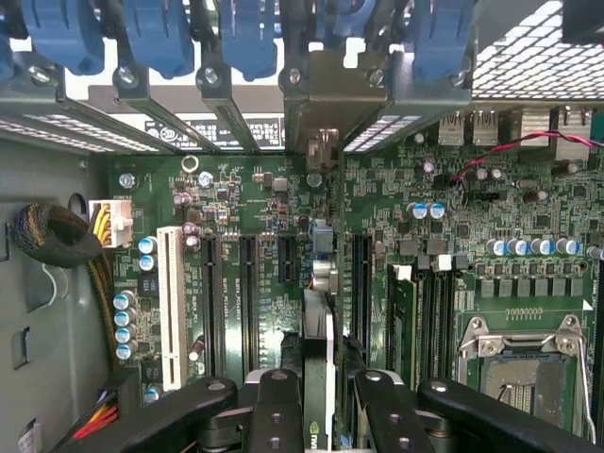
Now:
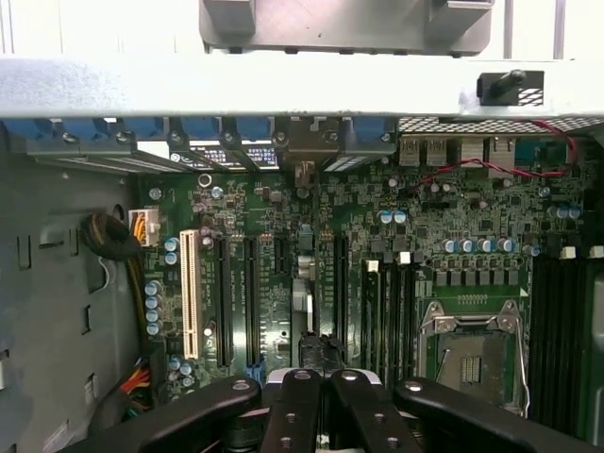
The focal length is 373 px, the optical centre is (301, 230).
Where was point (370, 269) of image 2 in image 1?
[400, 277]
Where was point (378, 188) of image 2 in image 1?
[409, 174]
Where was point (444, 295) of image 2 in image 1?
[490, 309]
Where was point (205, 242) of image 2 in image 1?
[190, 242]
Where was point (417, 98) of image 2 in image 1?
out of view
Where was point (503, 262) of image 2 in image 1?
[563, 268]
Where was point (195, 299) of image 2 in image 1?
[177, 314]
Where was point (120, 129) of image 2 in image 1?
[36, 62]
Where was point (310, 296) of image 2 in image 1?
[329, 314]
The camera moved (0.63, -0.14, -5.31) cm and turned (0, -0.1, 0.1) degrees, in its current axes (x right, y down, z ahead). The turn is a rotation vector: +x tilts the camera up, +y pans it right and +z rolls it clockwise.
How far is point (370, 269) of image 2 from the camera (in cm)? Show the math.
In image 1: (400, 277)
Lens distortion: small
Corrected for the turn = (400, 277) rotated by (0, 0.1, -0.1) degrees = (401, 277)
Shift in x = 401 - 370 = 31 px
Pixels from centre = 401 - 301 = 100 px
Depth = (focal length * move right - pixels from centre * move ahead) / shift = (373 * 0.63 - 100 * (-5.31)) / 31 = (234.99 - (-531)) / 31 = 765.99 / 31 = 24.7 cm
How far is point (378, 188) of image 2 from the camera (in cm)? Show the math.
In image 1: (409, 174)
Lens distortion: small
Corrected for the turn = (409, 174) rotated by (0, 0.1, -0.1) degrees = (410, 174)
Shift in x = 410 - 378 = 32 px
Pixels from centre = 410 - 301 = 109 px
Depth = (focal length * move right - pixels from centre * move ahead) / shift = (373 * 0.63 - 109 * (-5.31)) / 32 = (234.99 - (-578.79)) / 32 = 813.78 / 32 = 25.4 cm
